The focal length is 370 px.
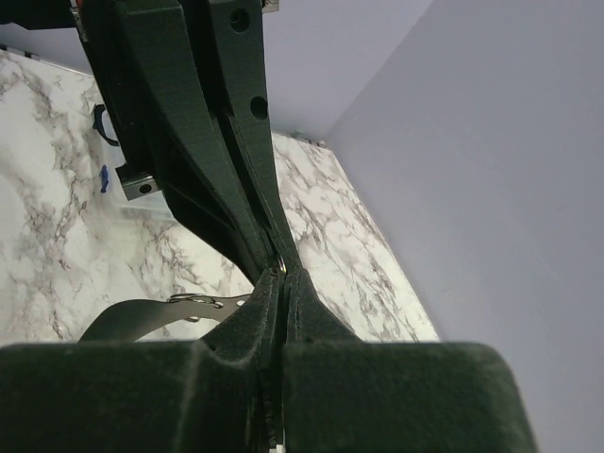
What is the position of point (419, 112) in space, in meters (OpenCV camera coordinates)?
(0.251, -0.255, 0.808)

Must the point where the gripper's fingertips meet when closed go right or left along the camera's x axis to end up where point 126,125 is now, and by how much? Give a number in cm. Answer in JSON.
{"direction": "left", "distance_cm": 6.9}

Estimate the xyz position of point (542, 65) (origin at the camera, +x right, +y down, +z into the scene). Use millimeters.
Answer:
(411, -283, 633)

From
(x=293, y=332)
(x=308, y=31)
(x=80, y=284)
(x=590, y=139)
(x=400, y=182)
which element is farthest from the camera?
(x=400, y=182)

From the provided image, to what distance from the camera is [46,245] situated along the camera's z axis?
1.278 ft

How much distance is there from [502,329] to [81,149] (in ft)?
2.406

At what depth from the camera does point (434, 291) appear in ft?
2.488

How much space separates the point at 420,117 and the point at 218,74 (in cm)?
74.6

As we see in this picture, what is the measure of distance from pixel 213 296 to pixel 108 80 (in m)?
0.352

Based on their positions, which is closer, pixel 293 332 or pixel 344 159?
pixel 293 332

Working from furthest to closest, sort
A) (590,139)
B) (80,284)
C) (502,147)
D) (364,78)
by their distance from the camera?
(364,78) > (502,147) > (590,139) > (80,284)

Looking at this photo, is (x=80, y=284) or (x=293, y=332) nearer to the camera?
(x=293, y=332)

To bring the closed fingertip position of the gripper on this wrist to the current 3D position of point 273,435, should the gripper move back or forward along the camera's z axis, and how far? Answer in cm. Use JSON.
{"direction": "back", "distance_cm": 7.8}

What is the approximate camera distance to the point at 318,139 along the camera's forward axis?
3.328 feet

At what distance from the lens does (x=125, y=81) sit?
140 millimetres

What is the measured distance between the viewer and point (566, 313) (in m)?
0.586

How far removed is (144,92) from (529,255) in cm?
67.6

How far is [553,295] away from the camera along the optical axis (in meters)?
0.600

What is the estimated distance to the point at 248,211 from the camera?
152 millimetres

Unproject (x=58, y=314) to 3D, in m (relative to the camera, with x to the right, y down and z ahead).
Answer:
(-0.239, 0.083, 0.356)

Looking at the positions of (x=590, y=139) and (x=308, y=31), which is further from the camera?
(x=308, y=31)

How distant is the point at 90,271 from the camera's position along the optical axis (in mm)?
400

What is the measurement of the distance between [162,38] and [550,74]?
71.1cm

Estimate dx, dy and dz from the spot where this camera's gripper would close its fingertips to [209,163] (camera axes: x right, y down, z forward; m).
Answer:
(-0.031, -0.045, -0.005)

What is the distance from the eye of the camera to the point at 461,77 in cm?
74.2

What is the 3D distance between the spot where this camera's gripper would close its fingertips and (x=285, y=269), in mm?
6
